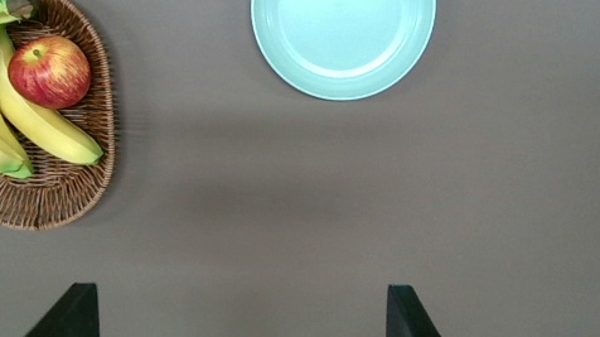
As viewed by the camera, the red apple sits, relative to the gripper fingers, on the left.
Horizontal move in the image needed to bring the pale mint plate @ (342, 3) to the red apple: left.
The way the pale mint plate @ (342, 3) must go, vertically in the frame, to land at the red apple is down.
